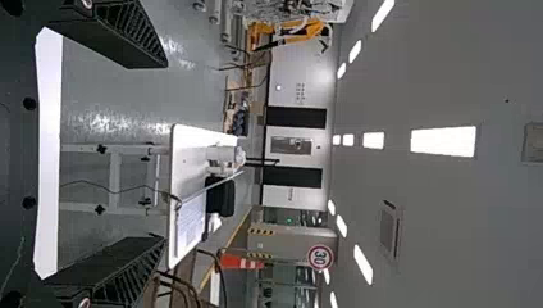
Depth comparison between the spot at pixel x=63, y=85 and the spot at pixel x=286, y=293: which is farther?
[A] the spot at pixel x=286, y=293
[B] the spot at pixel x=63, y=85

A

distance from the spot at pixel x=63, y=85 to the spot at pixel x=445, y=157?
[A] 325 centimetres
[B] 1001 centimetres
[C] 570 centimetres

A

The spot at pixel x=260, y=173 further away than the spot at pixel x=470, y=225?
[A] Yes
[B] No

A

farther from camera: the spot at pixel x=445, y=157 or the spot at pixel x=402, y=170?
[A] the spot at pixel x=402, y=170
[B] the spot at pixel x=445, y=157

A

